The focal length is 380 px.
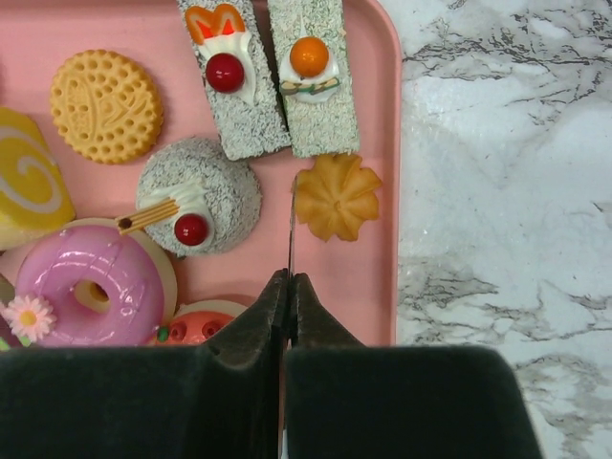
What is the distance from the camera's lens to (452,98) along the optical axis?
0.580 ft

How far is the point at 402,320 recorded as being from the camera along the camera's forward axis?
203mm

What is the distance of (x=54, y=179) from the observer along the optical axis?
173 millimetres

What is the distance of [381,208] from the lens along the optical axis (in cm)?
18.4

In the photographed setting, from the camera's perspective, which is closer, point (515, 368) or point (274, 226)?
point (274, 226)

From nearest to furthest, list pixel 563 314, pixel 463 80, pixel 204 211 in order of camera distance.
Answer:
pixel 204 211, pixel 463 80, pixel 563 314

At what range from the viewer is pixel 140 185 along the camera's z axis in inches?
6.13

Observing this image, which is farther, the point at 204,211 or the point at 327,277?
the point at 327,277

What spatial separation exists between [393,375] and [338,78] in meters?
0.120

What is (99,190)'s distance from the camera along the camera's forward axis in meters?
0.183

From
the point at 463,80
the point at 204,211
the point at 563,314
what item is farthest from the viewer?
the point at 563,314

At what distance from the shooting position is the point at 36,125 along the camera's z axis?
0.175 metres

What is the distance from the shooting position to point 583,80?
0.175m

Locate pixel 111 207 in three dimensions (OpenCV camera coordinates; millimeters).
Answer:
(-98, -12, 185)

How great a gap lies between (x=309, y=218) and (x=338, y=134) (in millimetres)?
50

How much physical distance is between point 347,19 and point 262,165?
2.96 inches

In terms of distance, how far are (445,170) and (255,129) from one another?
9.7cm

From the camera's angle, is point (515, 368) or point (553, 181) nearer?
point (553, 181)

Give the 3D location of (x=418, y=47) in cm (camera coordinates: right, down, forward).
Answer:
(5.0, -8.5, 17.2)

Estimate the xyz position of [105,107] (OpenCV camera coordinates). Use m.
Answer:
(-0.090, -0.055, 0.165)

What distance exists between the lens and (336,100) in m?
0.141

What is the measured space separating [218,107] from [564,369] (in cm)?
23.0

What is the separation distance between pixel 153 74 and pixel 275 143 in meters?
0.074
